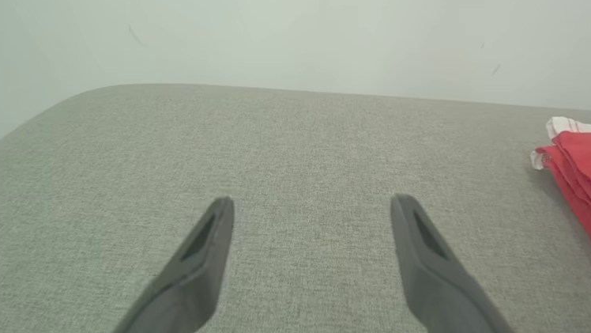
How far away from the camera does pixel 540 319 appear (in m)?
0.198

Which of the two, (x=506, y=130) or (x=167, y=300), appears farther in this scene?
(x=506, y=130)

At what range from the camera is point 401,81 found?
2.150 ft

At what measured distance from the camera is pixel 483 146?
349 millimetres

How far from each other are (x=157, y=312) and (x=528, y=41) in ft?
2.296

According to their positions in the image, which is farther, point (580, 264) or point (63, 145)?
point (63, 145)

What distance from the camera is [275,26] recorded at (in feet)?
2.084

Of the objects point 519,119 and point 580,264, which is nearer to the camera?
point 580,264

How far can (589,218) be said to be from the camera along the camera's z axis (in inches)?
9.78

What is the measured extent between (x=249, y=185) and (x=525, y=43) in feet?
1.800

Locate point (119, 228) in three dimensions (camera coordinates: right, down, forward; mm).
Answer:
(-119, 42, 260)

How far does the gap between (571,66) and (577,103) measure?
0.229 ft

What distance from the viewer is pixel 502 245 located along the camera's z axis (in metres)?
0.241

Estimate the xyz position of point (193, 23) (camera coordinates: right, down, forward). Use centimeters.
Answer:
(-16.5, -23.3, 64.7)

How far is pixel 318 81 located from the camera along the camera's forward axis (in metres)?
0.672

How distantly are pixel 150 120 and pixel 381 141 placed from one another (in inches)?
9.30

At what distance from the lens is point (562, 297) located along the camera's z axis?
20.9cm

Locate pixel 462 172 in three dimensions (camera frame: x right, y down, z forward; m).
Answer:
(0.137, 0.004, 0.309)

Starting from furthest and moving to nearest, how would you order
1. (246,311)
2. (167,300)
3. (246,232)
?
(246,232), (246,311), (167,300)

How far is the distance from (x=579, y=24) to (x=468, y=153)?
16.91 inches

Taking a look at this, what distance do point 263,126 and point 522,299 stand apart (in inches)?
10.47

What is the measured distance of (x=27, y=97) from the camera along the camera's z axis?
74.4 centimetres

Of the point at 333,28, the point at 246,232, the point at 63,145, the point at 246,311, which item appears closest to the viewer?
the point at 246,311
